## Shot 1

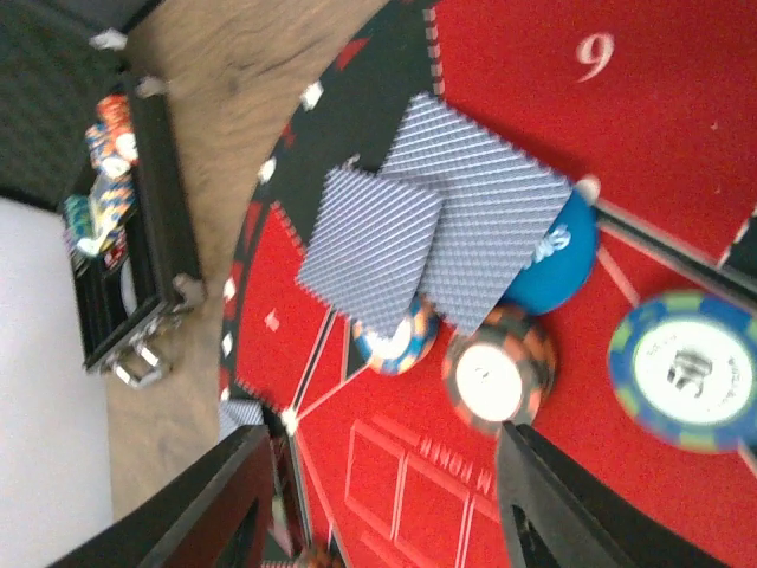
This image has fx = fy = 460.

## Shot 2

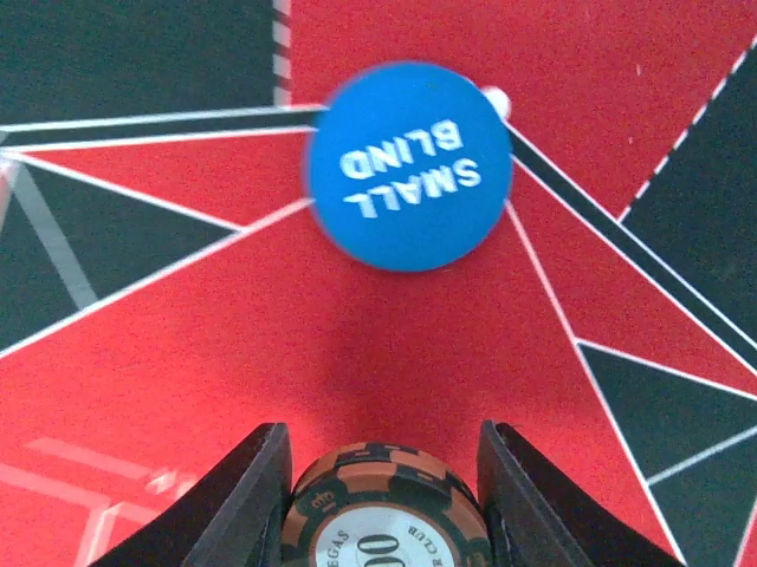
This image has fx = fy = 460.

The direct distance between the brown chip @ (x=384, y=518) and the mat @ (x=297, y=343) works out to 4.8 cm.
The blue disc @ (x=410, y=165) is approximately 4.8 cm in width.
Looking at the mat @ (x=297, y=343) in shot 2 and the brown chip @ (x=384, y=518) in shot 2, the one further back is the mat.
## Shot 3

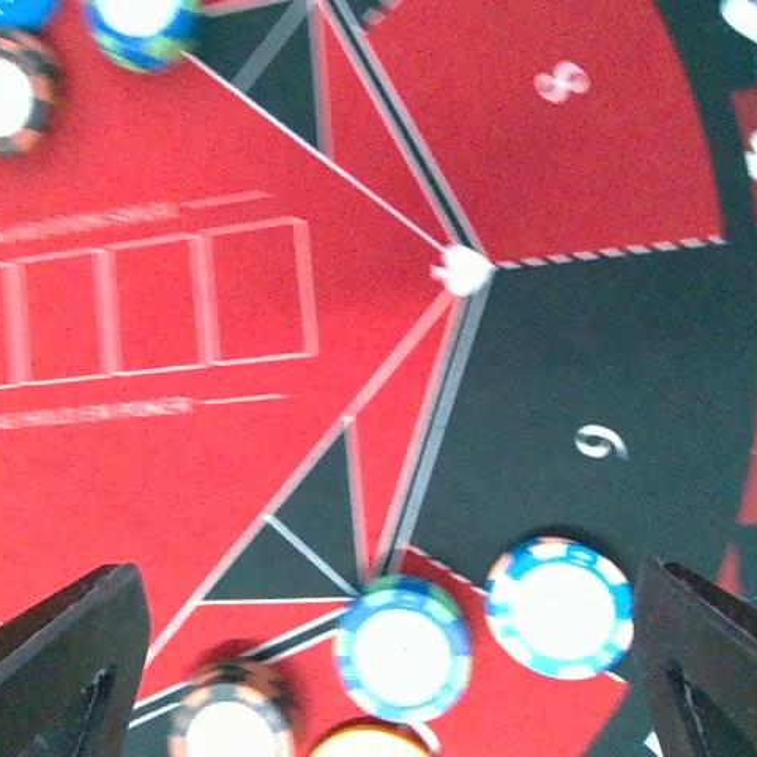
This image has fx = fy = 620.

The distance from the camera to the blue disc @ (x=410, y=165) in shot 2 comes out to 10.8 cm.
